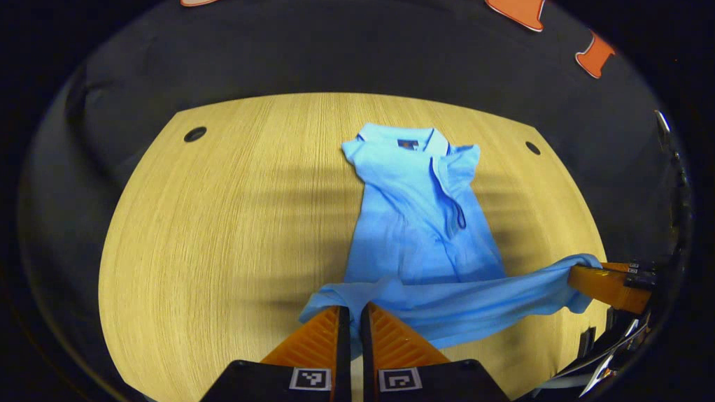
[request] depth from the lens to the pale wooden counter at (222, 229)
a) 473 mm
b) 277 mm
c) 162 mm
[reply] b)
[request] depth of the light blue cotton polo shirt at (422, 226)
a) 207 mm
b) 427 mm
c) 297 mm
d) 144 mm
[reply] c)
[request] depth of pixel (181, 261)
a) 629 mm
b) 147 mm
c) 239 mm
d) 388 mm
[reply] c)
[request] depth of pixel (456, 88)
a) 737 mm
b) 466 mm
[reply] b)
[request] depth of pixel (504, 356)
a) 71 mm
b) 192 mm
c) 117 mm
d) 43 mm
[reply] b)
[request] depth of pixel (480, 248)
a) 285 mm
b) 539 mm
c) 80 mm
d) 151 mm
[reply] a)
